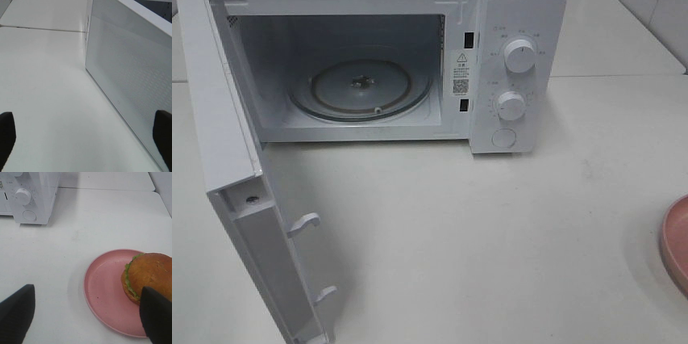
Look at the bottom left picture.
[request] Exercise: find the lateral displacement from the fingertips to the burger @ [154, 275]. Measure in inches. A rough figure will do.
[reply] 5 inches to the right
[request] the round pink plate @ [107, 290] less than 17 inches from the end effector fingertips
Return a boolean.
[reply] true
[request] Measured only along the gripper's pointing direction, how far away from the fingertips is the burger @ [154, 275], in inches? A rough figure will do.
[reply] 7 inches
